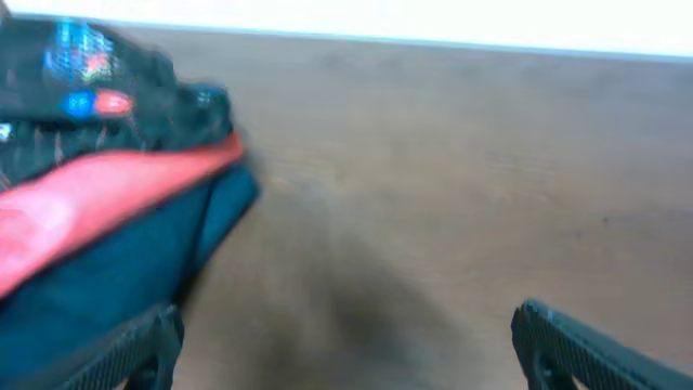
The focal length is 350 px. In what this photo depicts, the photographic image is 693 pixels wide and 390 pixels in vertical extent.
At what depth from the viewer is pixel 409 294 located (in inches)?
10.49

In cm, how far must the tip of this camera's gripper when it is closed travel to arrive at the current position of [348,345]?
15.9

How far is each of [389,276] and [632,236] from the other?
230mm

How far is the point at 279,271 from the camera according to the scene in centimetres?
27.4

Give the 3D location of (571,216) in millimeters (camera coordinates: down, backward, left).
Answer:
(19, -328, -208)

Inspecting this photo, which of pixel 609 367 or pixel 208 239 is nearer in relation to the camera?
pixel 609 367

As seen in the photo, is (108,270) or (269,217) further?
(269,217)

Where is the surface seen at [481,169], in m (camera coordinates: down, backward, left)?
(-0.027, -0.364, -0.136)

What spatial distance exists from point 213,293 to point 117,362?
0.20m

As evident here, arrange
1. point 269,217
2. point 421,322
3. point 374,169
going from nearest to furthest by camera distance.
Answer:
point 421,322
point 269,217
point 374,169

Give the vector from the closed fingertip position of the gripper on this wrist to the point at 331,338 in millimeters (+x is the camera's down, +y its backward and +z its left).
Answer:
(65, -146, 11)

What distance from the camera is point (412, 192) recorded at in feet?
1.11

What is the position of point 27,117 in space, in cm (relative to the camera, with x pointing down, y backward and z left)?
(-4.4, -19.5, 18.1)

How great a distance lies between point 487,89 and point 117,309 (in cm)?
46.8

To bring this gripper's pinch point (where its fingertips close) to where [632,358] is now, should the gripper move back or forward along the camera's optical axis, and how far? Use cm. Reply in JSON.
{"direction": "back", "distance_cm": 3.4}

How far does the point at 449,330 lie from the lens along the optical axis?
249mm

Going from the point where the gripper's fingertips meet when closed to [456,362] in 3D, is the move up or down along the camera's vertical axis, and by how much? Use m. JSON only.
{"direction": "down", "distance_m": 0.078}

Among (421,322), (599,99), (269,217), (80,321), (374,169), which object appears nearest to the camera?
(80,321)

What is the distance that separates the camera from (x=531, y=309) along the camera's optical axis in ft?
0.29

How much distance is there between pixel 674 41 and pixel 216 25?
0.74 metres

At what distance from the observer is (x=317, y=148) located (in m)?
0.37

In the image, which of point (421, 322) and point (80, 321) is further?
point (421, 322)

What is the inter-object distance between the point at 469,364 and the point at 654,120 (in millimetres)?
427

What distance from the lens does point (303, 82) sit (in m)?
0.46

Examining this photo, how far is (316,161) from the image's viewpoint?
35.9 cm

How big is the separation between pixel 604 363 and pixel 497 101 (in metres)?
0.45

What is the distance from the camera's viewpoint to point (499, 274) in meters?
0.28
